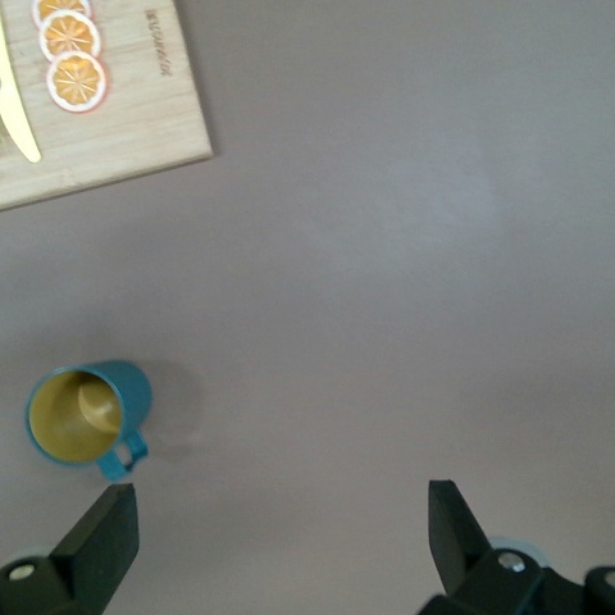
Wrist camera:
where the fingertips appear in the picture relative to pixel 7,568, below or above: above
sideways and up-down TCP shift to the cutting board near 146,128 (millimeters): left by 152 / up by 199
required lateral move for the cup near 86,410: left
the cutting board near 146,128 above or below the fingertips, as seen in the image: above
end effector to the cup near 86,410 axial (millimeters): 323
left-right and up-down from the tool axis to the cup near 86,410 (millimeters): left by 215 / down by 79
